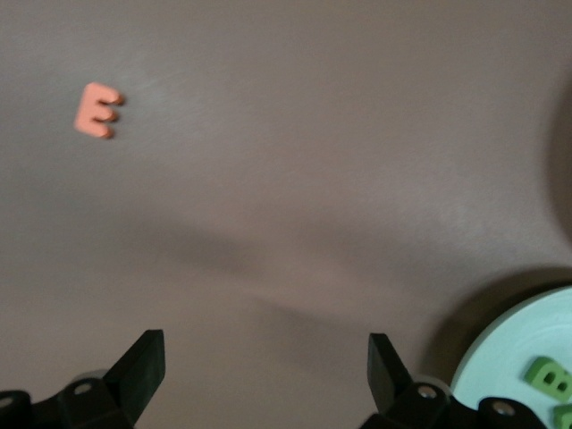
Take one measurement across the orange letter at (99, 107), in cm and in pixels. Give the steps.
Actual span: about 3.3 cm
Edges: (92, 134), (106, 86)
Apparent span = sqrt((106 - 92)^2 + (134 - 86)^2) = 50 px
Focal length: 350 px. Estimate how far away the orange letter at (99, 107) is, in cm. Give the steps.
Distance from the camera = focal length * actual span / apparent span = 350 * 3.3 / 50 = 23.1 cm
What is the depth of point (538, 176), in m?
0.242
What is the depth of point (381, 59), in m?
0.230
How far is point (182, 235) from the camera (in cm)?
24.1
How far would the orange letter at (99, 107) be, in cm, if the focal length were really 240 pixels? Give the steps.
Distance from the camera = focal length * actual span / apparent span = 240 * 3.3 / 50 = 15.8 cm
